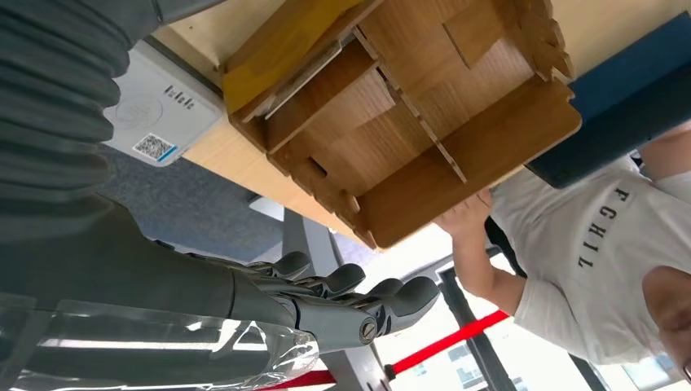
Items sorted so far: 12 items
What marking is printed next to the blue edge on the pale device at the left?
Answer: A square QR code
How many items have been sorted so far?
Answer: So far, 12 items have been sorted.
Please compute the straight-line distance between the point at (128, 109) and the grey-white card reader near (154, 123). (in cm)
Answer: 2.0
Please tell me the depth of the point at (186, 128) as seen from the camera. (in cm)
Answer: 27.6
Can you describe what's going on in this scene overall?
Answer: A dark grey robotic hand reaches in from the left, near a table holding several items. The view appears upside down or tilted, and a person in a light T-shirt is on the right. Bright windows and a red strip can be seen in the background.
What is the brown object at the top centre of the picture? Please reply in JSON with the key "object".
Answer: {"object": "wooden organizer box with compartments"}
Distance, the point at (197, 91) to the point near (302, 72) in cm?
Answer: 8.8
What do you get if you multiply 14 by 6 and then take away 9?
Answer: You get 75, since 14 times 6 is 84 and 84 minus 9 is 75.
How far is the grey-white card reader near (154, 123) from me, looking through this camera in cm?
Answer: 26.3
